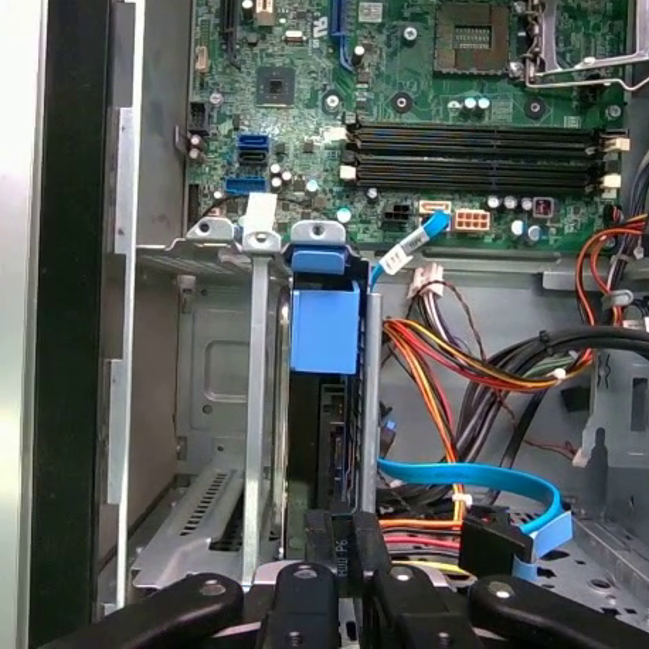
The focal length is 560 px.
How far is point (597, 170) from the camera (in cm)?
30.2
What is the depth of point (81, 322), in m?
0.163
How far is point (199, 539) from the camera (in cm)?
22.2
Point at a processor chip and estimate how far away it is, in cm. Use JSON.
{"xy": [472, 29], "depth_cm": 31.2}
